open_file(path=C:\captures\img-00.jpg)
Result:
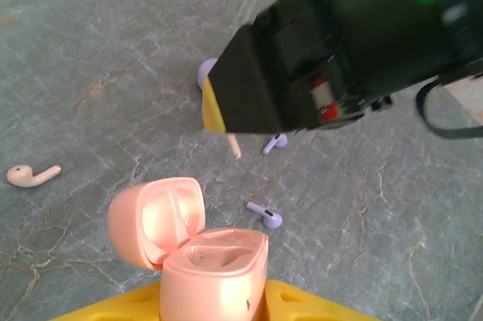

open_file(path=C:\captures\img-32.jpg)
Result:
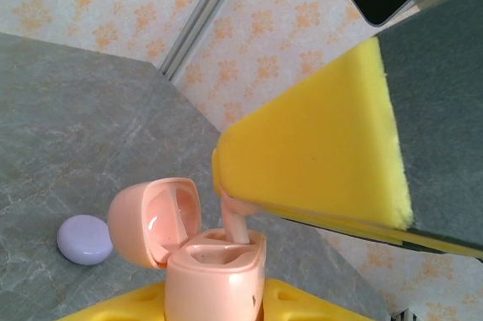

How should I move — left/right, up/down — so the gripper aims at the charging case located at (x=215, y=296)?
Left: 0.000m / up: 0.022m

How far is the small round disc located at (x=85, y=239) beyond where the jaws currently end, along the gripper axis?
About 0.161m

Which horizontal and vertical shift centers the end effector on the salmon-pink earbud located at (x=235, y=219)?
Right: 0.005m / up: 0.023m

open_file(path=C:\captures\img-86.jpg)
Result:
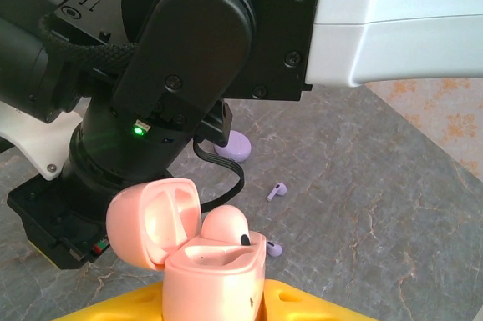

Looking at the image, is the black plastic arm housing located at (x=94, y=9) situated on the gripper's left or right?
Left

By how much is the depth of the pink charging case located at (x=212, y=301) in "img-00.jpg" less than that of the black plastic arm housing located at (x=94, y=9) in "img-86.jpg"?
0.072m

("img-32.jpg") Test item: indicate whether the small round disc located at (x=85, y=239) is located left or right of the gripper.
Left

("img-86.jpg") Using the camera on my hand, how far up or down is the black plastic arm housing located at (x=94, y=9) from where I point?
Up: 0.075m

